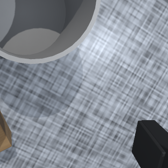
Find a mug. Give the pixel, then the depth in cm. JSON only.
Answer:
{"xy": [23, 9], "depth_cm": 19.4}

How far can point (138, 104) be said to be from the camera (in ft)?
0.85

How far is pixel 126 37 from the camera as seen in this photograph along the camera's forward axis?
0.24 m

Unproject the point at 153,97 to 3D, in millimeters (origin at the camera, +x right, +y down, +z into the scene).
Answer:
(77, 15, 263)

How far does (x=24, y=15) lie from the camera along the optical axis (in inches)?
7.68

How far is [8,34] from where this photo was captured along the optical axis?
0.633 ft

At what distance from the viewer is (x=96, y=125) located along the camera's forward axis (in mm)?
245

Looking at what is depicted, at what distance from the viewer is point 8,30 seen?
19.2 cm

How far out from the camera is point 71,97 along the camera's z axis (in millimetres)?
230

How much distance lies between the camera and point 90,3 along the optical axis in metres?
0.15
